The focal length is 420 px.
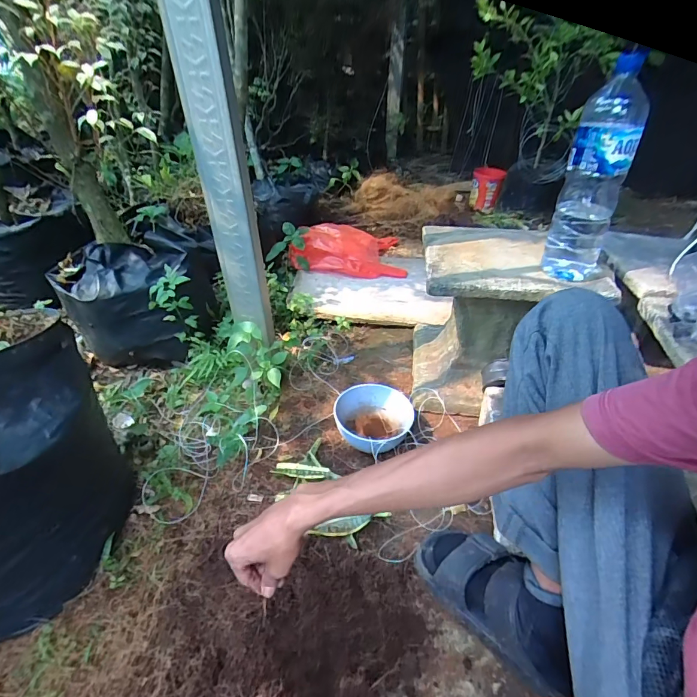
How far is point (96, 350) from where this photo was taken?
1.001 meters

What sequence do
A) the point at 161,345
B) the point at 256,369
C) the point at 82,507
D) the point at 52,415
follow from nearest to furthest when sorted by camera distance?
the point at 52,415 → the point at 82,507 → the point at 256,369 → the point at 161,345

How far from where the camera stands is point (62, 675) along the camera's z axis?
51.3cm

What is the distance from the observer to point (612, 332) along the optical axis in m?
0.418

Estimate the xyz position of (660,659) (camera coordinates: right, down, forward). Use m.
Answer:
(0.229, 0.228, 0.306)

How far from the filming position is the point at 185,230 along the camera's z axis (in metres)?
1.321

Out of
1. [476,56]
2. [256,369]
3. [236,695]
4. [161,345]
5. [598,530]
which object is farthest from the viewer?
[476,56]

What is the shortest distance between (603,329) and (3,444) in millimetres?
669

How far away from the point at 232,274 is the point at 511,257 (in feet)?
1.732

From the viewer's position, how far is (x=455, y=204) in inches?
70.70

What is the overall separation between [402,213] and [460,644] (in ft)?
4.861

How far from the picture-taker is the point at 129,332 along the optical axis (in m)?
0.930

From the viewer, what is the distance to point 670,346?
0.587 m

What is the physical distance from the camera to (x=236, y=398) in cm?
89.8

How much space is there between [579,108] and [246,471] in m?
1.659

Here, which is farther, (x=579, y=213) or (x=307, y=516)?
(x=579, y=213)

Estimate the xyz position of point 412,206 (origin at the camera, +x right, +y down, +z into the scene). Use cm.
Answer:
(26.0, -57.7, 170.6)

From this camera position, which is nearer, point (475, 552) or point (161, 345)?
point (475, 552)

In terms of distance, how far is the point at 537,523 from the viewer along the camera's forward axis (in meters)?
0.472

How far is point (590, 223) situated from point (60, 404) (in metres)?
0.836

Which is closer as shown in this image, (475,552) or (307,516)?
(307,516)

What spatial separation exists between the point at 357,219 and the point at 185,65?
121.3cm

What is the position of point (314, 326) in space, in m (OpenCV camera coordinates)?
(-0.091, -0.058, 1.111)
